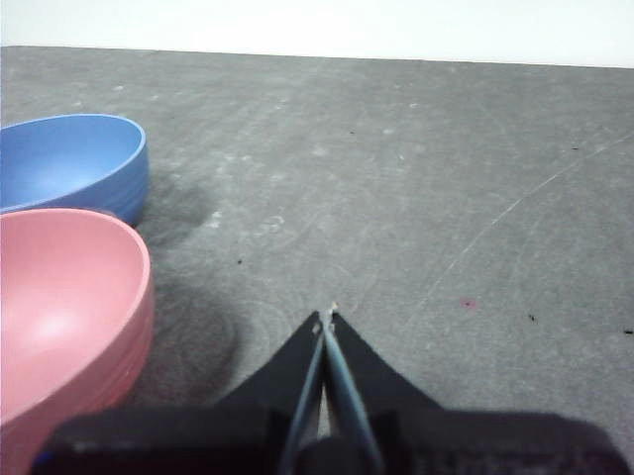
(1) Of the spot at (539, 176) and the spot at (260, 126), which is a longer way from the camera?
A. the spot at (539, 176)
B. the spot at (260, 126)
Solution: B
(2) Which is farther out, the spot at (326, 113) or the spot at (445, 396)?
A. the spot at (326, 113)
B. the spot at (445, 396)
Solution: A
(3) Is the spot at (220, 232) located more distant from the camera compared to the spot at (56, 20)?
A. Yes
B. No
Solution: B
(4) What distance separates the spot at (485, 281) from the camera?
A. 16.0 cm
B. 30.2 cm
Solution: B
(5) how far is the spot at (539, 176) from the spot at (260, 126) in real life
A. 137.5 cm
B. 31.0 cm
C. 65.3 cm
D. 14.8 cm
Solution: B
